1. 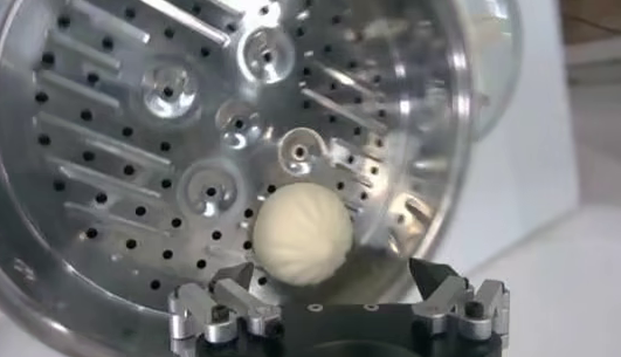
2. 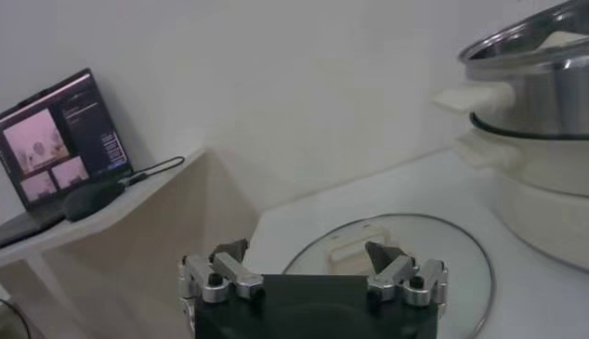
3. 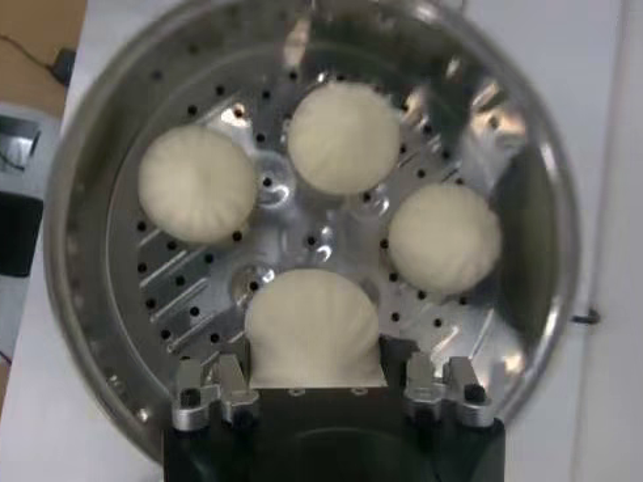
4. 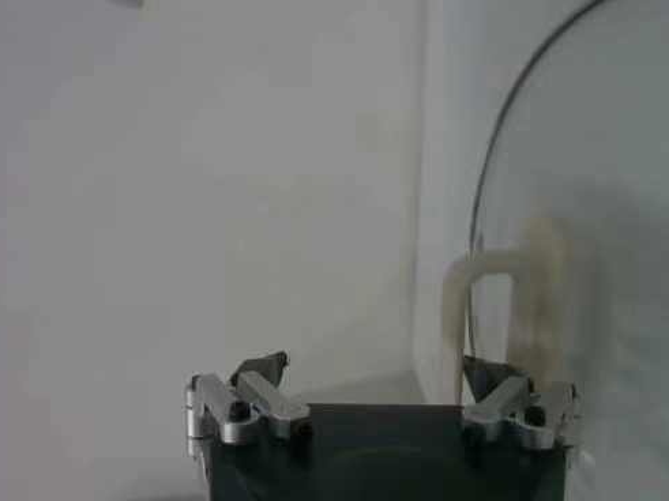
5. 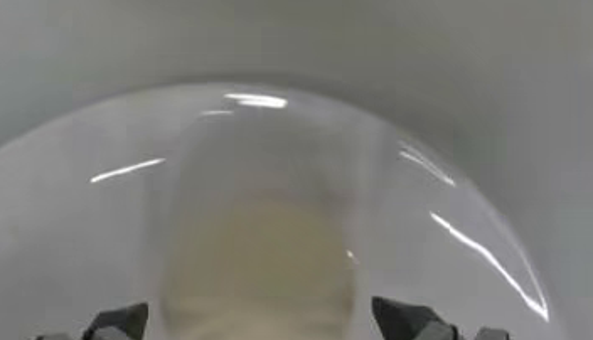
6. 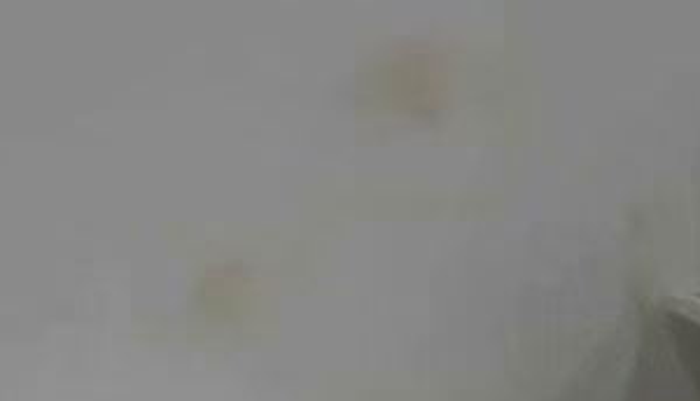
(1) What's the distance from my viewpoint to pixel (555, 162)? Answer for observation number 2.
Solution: around 25.9 centimeters
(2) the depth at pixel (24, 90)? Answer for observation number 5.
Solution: around 22.5 centimeters
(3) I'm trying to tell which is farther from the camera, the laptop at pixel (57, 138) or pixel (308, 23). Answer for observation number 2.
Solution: the laptop at pixel (57, 138)
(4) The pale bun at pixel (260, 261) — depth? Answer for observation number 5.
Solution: around 23.6 centimeters
